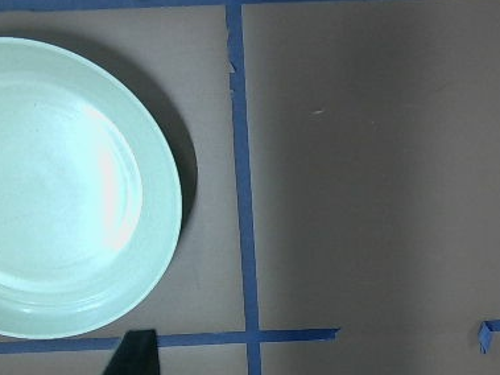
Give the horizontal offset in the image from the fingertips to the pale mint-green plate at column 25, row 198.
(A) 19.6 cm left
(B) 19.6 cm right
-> A
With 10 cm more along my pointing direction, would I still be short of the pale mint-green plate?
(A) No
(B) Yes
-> B
